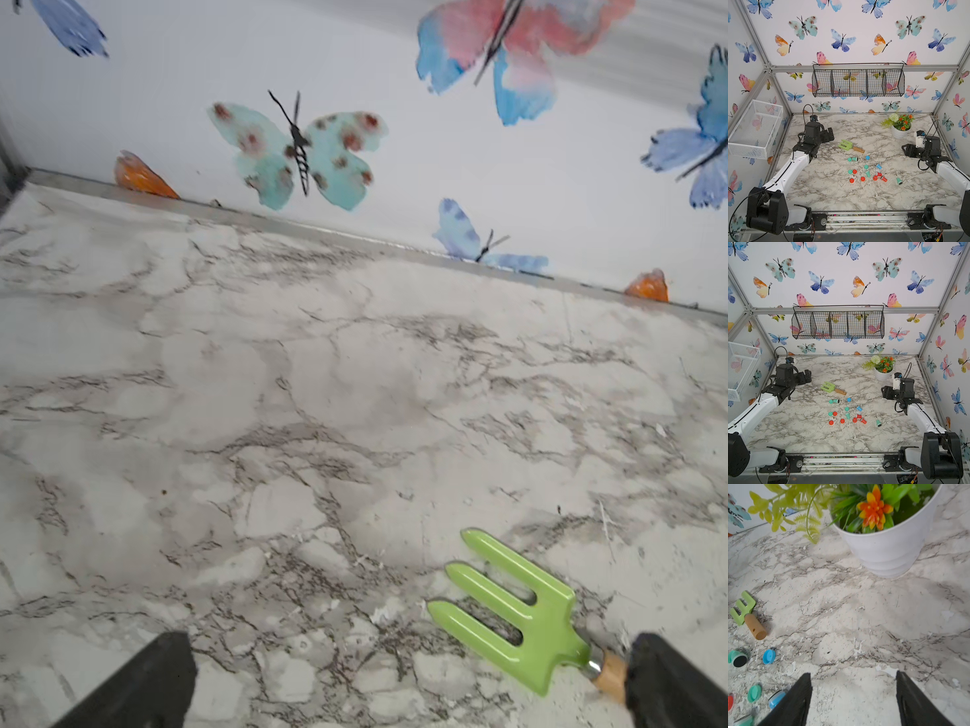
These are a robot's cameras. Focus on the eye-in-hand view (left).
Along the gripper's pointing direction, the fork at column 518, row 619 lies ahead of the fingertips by 0.14 m.
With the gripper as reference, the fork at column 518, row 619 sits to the right.
